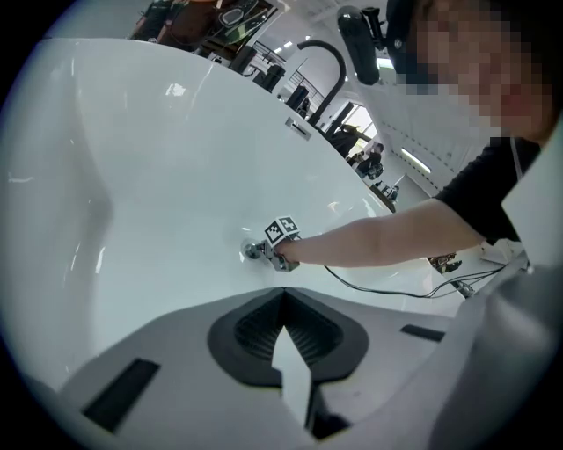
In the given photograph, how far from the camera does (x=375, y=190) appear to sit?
1614 mm

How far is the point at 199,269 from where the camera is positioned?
341mm

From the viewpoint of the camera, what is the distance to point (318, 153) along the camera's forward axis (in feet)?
1.425

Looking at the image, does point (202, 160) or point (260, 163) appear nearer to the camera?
point (202, 160)

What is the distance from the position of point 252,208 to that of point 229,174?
0.505 feet

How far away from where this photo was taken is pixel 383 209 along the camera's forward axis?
0.673 meters

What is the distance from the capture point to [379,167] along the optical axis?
7.372ft

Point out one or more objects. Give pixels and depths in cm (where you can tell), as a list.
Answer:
- cable (387,292)
- stopper (253,252): 47.2 cm
- black faucet (342,72)

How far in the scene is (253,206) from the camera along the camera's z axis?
470 millimetres

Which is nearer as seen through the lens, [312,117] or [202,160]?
[202,160]

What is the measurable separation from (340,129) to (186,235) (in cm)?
196.1

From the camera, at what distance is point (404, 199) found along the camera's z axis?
11.004ft

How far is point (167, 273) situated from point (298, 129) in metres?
0.553

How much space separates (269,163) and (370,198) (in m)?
0.676

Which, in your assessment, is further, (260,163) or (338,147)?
(338,147)

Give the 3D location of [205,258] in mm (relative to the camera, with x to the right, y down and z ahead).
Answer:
(-230, 105, 364)

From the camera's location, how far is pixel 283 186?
0.474 metres

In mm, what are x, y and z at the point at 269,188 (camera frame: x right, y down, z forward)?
(-42, -125, 453)
